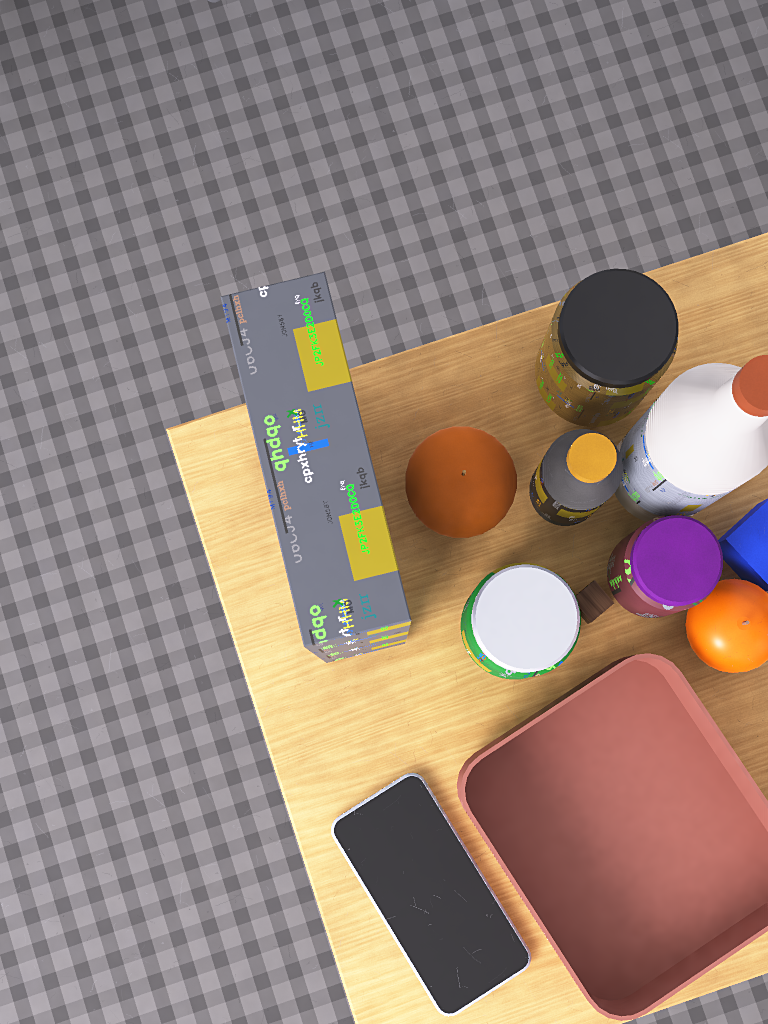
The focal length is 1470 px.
Work out how far the jar located at [606, 347] is from the bin located at [627, 833]. I need it in millimeters. A rough figure will do.
345

Camera distance of the jar located at [606, 347], in millimeters? A rough figure will do.
944

The bottle located at [697, 441] or the bin located at [627, 833]: which one is nearer the camera?
bottle

what depth is the point at [718, 734] at
I need it in millimeters. A rough figure will do.
990

If you stretched a string from the point at [718, 734] straight to the bottle located at [697, 441], how long would it be, in millimeters? A rough figure will do.
239

Tell me the distance between the camera and the point at [410, 818]. I need it in millimeters. A rough figure will do.
1029

Tell me how far into the scene the point at [707, 915] sits, measured from the camera. I need it in millimeters. A rough figure will do.
1025

